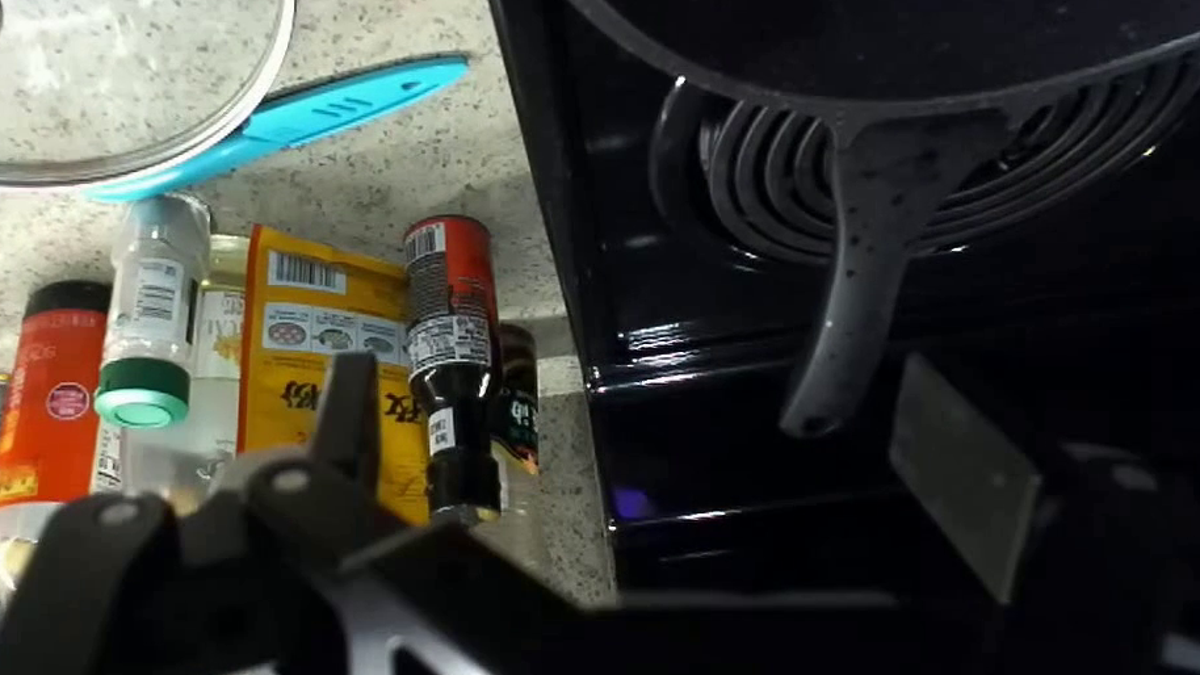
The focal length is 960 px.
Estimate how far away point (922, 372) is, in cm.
15.4
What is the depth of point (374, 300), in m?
0.524
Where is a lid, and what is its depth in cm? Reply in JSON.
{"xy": [139, 395], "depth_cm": 42.1}
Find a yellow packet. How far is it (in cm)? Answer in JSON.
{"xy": [327, 293], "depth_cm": 51.3}
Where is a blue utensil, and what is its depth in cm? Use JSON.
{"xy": [338, 103], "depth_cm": 42.7}
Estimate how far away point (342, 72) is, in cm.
42.0
